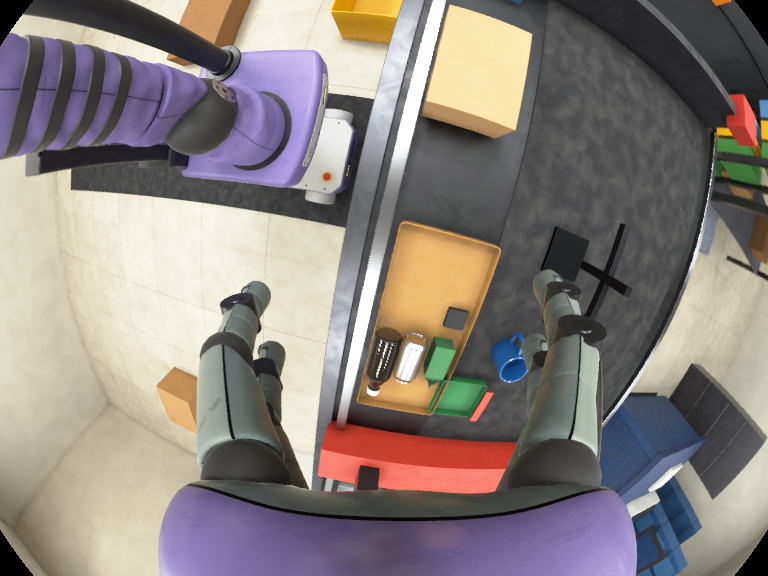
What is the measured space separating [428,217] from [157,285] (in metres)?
2.143

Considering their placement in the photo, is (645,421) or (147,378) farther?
(147,378)

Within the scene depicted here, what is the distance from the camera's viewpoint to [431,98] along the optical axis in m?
0.365

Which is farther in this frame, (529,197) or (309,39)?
(309,39)

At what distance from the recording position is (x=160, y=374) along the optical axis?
200.3 cm

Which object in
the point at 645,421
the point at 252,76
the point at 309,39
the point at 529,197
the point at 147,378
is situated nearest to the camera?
the point at 252,76

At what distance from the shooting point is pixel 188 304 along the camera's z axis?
1.657 metres

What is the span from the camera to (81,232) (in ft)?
4.811

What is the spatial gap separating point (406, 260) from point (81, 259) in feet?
11.089

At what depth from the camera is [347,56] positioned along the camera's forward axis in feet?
3.455

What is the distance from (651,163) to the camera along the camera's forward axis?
430mm

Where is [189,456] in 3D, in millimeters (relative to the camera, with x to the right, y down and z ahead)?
(-2599, 2252, 2506)

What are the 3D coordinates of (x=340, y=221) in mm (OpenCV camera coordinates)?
(-228, -349, 1393)

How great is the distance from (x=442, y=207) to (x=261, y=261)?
4.217 ft

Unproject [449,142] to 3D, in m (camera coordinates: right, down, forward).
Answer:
(0.132, -0.293, 0.486)

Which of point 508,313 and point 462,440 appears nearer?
point 508,313

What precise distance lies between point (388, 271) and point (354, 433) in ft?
1.713

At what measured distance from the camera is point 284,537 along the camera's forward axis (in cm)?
2.2

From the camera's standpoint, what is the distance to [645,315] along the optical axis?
0.597 m

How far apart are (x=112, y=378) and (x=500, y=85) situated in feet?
14.899

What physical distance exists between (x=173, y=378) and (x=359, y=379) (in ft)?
7.076

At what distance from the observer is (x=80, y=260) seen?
158.3 cm

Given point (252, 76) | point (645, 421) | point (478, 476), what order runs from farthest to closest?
point (645, 421) > point (478, 476) > point (252, 76)
